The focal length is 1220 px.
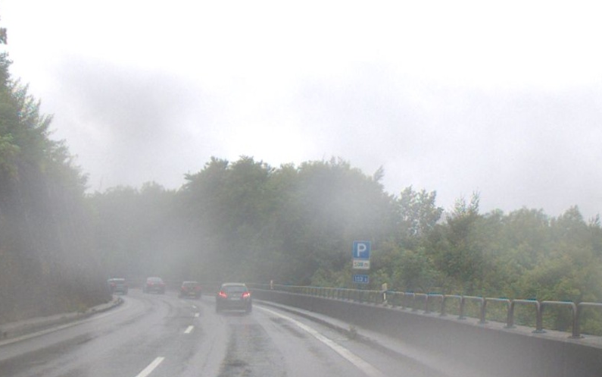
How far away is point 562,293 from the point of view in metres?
74.6

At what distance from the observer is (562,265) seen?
7587cm

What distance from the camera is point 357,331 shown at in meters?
34.1

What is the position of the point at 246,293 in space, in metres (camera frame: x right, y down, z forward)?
(-2.67, 4.94, 59.98)

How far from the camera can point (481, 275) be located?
168 feet

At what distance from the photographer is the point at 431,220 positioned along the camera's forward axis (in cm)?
7755

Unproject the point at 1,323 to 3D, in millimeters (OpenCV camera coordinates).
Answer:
(-8802, 3780, 35859)

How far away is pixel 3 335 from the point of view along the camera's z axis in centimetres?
3184

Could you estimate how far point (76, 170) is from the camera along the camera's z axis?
246 feet

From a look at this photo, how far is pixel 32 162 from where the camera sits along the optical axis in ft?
181

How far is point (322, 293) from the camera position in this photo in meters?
42.5
